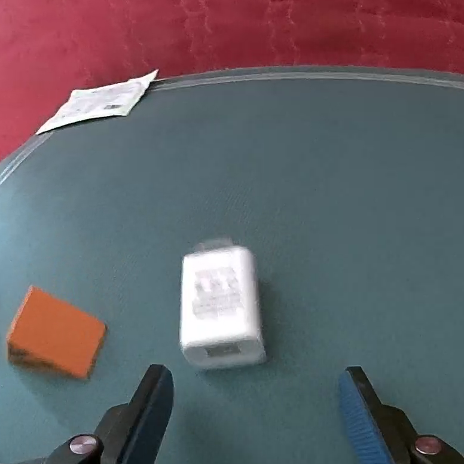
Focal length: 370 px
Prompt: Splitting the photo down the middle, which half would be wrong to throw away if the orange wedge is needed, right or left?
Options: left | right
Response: left

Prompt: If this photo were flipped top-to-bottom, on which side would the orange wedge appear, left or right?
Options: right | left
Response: left

